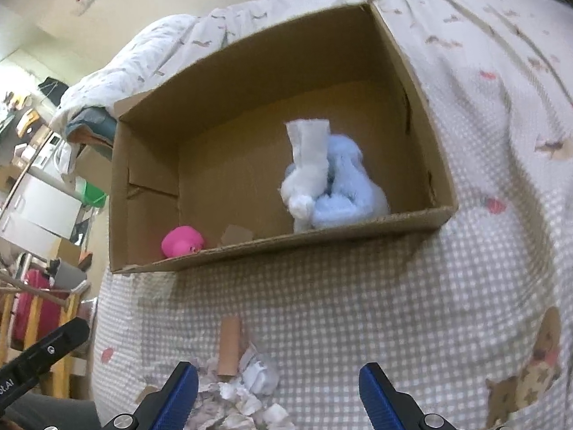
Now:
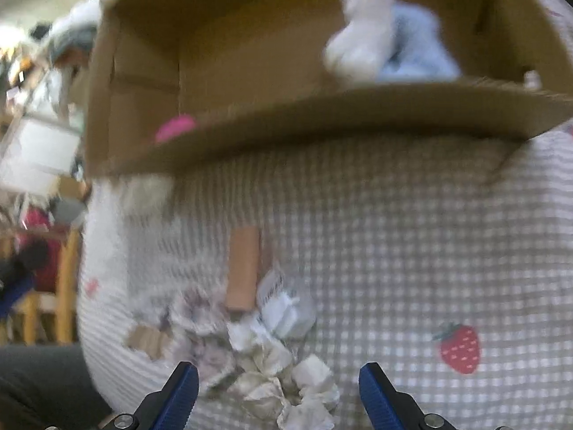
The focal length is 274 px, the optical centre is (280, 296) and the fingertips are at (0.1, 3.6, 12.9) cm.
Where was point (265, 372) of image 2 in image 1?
[243, 414]
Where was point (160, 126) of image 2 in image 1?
[166, 235]
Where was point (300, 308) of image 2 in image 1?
[267, 373]
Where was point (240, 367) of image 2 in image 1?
[227, 414]
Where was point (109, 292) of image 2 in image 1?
[123, 359]
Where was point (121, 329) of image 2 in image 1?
[133, 389]
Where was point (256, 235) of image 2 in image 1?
[238, 323]
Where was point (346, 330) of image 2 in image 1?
[300, 387]
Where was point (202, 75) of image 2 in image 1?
[196, 187]
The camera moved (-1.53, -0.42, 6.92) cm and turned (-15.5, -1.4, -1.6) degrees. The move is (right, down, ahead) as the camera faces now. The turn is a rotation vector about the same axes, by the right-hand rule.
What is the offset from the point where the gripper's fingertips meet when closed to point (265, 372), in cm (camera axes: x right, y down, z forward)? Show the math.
Match in image 1: (243, 414)
Lens distortion: too large to triangulate
Estimated depth ≈ 12.0 cm
Right of the camera = (x - centre x) * depth / focal length = (265 - 280) * 12.0 / 274 = -0.7 cm
Down from the camera = (y - centre y) * depth / focal length = (372 - 296) * 12.0 / 274 = 3.3 cm
From the fingertips = (right, down, depth) - fingertips = (-0.7, 3.3, 12.0) - (0.1, 3.6, 12.9) = (-0.8, -0.3, -0.9) cm
Would the fingertips close on that exact spot? yes
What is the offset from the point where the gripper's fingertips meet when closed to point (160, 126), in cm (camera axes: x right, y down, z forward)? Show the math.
Match in image 1: (166, 235)
Lens distortion: too large to triangulate
Estimated depth ≈ 19.5 cm
Right of the camera ≈ -10.8 cm
Down from the camera ≈ -15.3 cm
From the fingertips = (right, down, depth) - fingertips = (-10.8, -15.3, 19.5) - (0.1, 3.6, 12.9) = (-10.9, -18.9, 6.6) cm
Would the fingertips close on that exact spot? no
